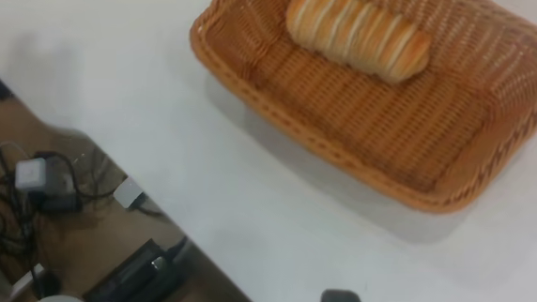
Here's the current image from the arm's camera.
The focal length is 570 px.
Need to know the nearer one: the power adapter or the bread.
A: the bread
B: the power adapter
A
What is the depth value of the basket?
A: 135.5 cm
B: 80.6 cm
C: 227.8 cm
D: 48.0 cm
D
Before the grasp: does the bread fit within a 3 cm grip aperture?
A: Yes
B: No
B
Find the real distance, not the image one, between the power adapter seen at (39, 176) and the basket seen at (312, 137).
A: 109.0 cm
B: 51.8 cm
A
Actual length of the bread, please.
A: 10.2 cm
B: 14.5 cm
B
